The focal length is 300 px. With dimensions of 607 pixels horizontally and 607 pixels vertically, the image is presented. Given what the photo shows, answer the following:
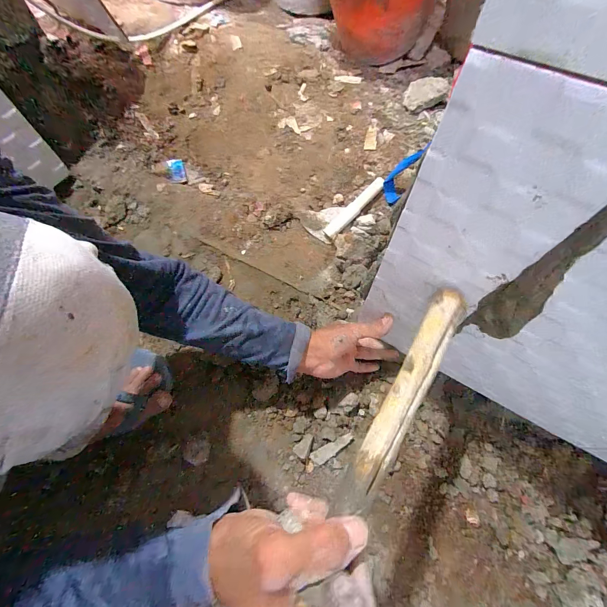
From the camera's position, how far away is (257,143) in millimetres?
690

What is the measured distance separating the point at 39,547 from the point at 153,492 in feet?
0.424

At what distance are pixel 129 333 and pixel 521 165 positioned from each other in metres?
0.276

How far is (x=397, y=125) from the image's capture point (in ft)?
2.163

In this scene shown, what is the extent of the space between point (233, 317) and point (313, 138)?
0.489m

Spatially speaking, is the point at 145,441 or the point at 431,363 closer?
the point at 431,363

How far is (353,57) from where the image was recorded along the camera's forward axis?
2.443ft

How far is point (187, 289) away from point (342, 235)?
0.314 meters

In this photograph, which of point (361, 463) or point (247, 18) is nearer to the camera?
point (361, 463)

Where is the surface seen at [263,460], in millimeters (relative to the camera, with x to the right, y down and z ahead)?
(-64, 249, 473)

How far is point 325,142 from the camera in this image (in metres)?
0.661

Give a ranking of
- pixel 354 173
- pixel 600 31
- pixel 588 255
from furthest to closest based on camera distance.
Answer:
1. pixel 354 173
2. pixel 588 255
3. pixel 600 31

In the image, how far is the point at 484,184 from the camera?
208mm

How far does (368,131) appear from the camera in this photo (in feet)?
2.151

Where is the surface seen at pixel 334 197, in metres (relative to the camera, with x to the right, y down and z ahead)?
(0.064, -0.223, 0.627)

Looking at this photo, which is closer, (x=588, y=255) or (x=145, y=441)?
(x=588, y=255)

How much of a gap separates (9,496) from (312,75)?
0.956 m

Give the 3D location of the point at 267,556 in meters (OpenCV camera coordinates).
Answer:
(-0.022, 0.155, 0.184)

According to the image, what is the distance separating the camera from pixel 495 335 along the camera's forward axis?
326mm

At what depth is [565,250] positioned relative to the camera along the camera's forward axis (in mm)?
213

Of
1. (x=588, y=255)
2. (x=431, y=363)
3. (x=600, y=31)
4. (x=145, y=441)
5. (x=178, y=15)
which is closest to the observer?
(x=600, y=31)

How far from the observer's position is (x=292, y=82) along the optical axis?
2.330 ft

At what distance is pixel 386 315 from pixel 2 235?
1.255ft
